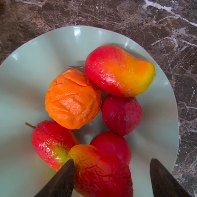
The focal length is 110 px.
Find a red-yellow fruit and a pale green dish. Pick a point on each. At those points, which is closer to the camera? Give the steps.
Red-yellow fruit: pixel (100, 170), depth ≈ 8.4 cm
Pale green dish: pixel (6, 102), depth ≈ 12.6 cm
Comparison: 8.4 < 12.6
Answer: red-yellow fruit
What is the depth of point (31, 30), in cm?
18.5
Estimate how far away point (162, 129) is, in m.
0.15
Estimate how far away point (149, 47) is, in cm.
21.4
